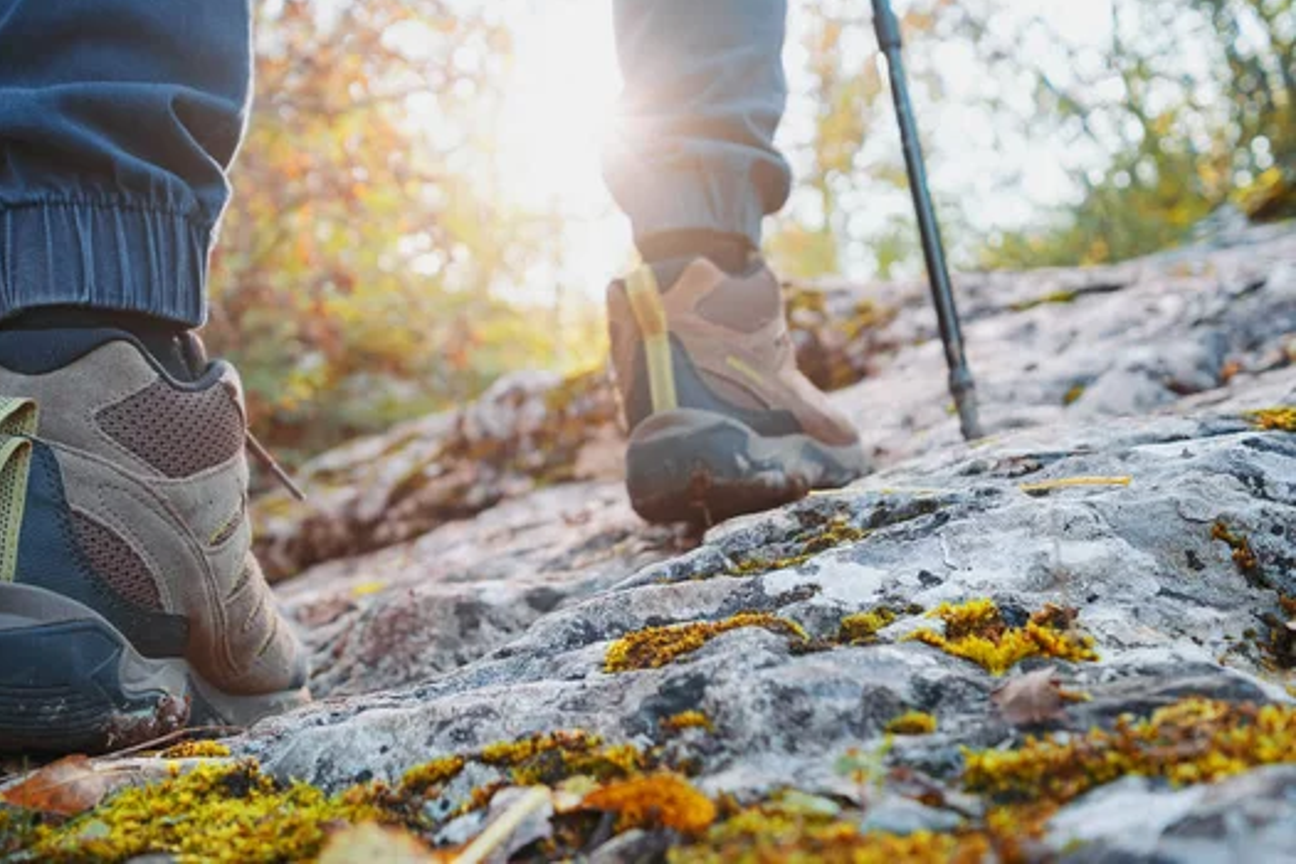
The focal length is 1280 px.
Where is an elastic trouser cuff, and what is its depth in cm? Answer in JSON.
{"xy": [80, 257], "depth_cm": 45.4}
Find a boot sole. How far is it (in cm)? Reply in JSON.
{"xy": [33, 682], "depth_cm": 41.7}
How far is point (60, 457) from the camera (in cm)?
45.1
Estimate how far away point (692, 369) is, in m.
0.643
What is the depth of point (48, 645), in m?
0.424
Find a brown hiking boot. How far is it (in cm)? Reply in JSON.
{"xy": [85, 559], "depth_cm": 44.7}
